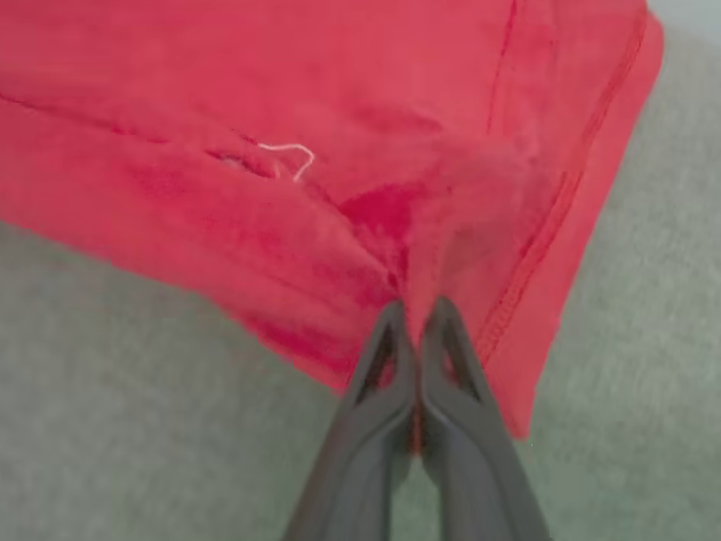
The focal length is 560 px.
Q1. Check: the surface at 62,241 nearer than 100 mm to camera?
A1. No

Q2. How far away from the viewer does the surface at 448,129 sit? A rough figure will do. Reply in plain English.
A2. From the lens, the surface at 448,129 is about 6 in away.

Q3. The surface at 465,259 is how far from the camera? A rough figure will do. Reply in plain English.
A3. The distance from the camera to the surface at 465,259 is 6 in.

